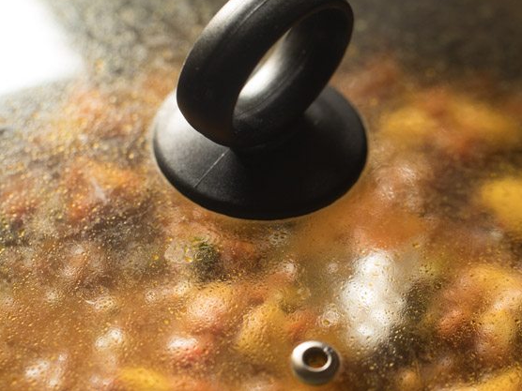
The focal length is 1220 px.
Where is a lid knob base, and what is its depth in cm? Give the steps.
Position in the image: (268, 166)
Endpoints: (161, 170), (366, 155)
Apparent size = sqrt((366 - 161)^2 + (170 - 155)^2) = 206 px
Physical size ≈ 5.8 cm
Distance = focal length * physical size / apparent size = 1220 * 5.8 / 206 = 34.3 cm
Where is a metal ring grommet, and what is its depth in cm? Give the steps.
Position in the image: (314, 363)
Endpoints: (291, 357), (339, 368)
Apparent size = sqrt((339 - 291)^2 + (368 - 357)^2) = 49 px
Physical size ≈ 1.3 cm
Distance = focal length * physical size / apparent size = 1220 * 1.3 / 49 = 32.4 cm
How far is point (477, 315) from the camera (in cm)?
33.0
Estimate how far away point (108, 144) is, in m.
0.359
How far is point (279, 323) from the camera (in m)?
0.325
